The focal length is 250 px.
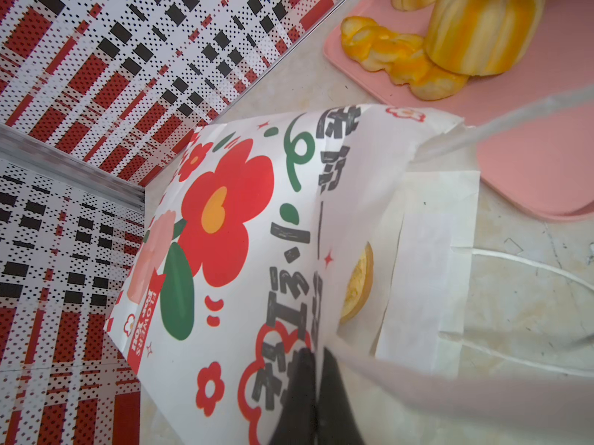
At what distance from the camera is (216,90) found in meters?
0.512

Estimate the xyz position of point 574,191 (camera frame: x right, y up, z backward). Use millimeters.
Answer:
(206, 22, -170)

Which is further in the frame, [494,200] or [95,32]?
[95,32]

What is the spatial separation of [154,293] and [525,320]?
0.264m

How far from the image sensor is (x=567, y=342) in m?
0.151

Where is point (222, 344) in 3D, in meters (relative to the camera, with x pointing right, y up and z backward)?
(-0.039, -0.061, -0.137)

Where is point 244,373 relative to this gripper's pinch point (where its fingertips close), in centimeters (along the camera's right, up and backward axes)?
(-3.1, -1.8, -3.0)

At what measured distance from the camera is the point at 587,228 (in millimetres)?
162

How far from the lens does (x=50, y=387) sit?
0.343 meters

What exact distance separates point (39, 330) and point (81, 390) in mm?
94

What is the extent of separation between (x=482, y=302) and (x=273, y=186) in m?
0.178

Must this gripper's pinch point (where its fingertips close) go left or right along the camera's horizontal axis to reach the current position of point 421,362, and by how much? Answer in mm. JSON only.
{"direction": "right", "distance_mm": 91}

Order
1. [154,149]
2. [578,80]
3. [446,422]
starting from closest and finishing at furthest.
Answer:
[446,422], [578,80], [154,149]

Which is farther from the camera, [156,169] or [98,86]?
[156,169]

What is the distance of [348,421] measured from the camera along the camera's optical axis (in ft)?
0.205

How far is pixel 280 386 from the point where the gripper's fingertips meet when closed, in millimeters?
26

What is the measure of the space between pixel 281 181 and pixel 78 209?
0.532 metres

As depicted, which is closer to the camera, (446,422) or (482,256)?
(446,422)

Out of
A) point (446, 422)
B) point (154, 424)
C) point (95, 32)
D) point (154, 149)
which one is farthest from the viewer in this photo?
point (154, 149)

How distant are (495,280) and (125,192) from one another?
0.660 m

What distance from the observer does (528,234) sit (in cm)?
17.9

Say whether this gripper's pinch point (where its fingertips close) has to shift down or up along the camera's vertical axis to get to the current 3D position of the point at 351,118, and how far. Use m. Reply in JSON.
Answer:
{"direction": "up", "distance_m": 0.099}

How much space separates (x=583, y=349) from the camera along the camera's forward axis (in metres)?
0.146

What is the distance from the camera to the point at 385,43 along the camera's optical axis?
0.288m

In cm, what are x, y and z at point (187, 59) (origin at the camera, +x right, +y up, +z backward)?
(-19.2, 27.2, -45.9)

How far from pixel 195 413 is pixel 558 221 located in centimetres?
26.6

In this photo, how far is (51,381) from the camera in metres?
0.347
